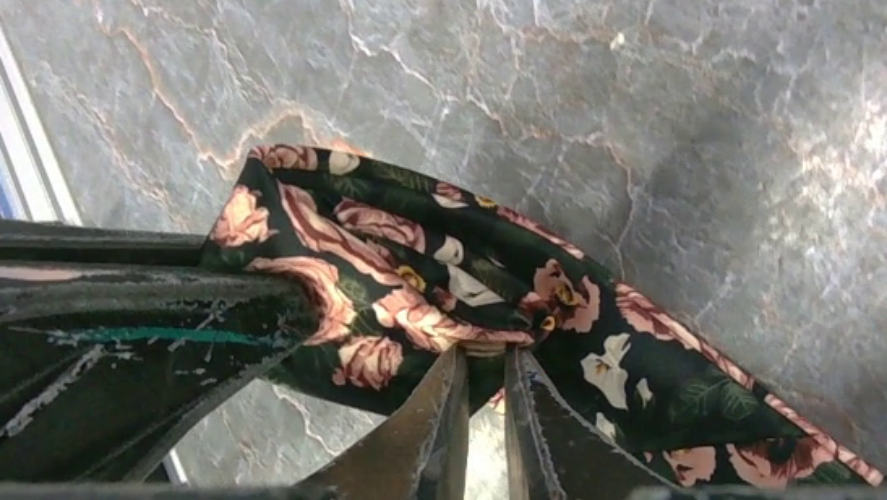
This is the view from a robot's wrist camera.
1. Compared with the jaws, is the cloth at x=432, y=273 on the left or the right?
Left, as far as I can tell.
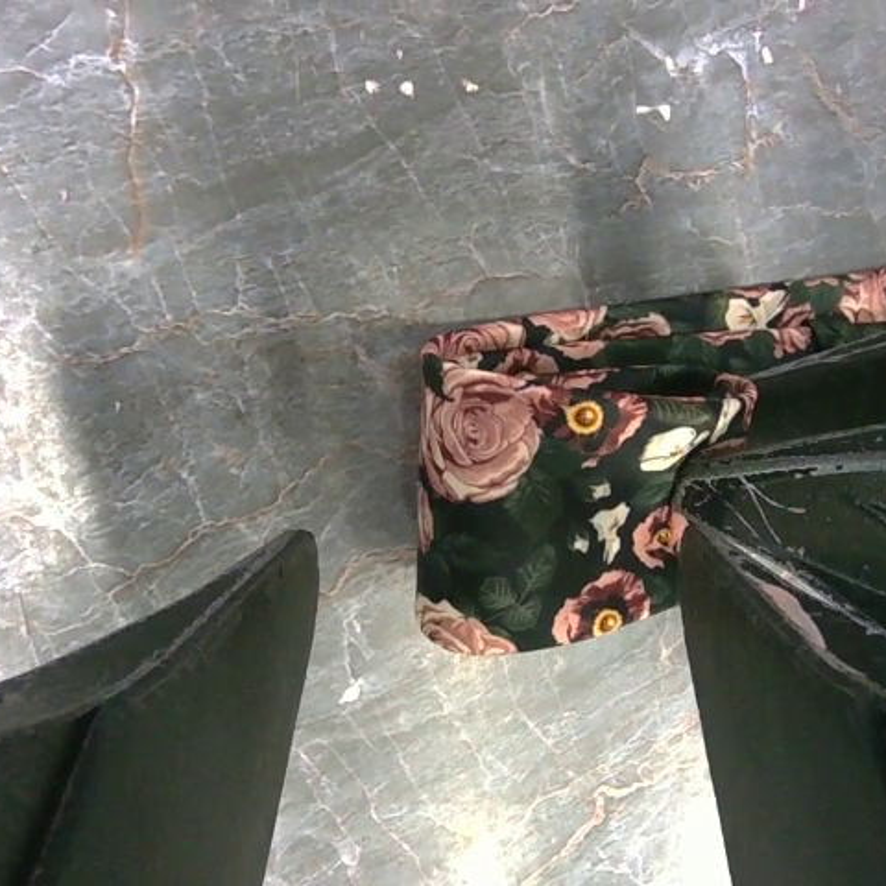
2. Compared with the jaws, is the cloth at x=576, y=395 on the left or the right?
Right, as far as I can tell.
